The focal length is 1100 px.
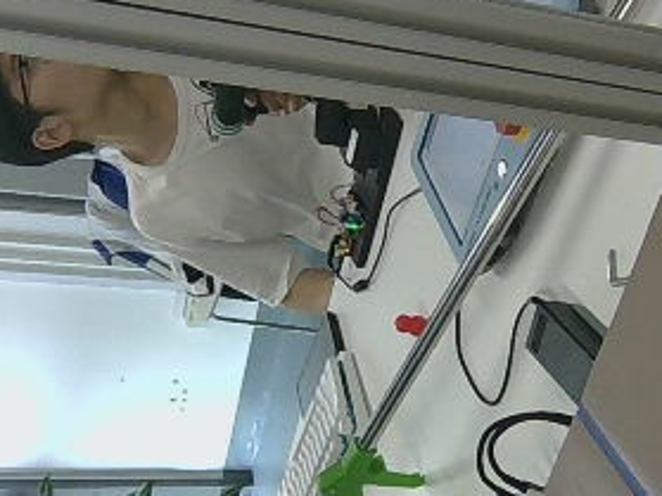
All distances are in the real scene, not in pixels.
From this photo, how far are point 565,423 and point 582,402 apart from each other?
6.2cm

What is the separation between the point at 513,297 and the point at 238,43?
51.3 cm

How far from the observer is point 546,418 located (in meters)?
0.817

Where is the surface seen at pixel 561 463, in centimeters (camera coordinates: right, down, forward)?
(16.2, 15.2, 75.8)

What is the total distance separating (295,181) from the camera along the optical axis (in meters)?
1.643

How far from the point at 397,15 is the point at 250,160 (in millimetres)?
1093

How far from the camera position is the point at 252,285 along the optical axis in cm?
173.4

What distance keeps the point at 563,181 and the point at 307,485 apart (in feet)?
2.093

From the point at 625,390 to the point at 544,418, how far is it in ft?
0.441

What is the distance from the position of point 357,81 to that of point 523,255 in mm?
449

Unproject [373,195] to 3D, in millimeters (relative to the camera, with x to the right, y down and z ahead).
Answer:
(51, -61, 1302)

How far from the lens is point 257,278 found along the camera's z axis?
5.662ft

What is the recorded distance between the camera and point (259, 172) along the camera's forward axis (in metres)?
1.639

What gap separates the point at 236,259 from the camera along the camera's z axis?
1.713 m

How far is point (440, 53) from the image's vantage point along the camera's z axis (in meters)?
0.558

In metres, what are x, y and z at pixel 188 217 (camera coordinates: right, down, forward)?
(-0.213, -0.046, 1.688)

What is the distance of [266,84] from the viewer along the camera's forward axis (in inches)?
21.47

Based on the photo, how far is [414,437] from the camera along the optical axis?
1.158 m
